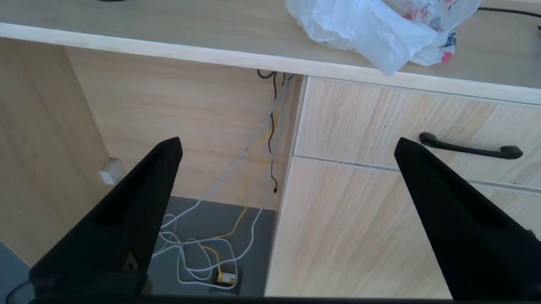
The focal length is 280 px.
Input: Find the depth of the point at [119, 254]. In cm, please. Roughly is fine.
Output: 7
Input: quick q: the point at [344, 113] under 70 cm from the cam?
Output: yep
Input: What's the as-the-crow-flies distance from the point at [475, 62] to the point at [119, 254]? In cm, please. Roughly is fine.
Output: 36
Input: i need the depth for the point at [144, 201]
In cm, please. Roughly is fine.
Output: 9
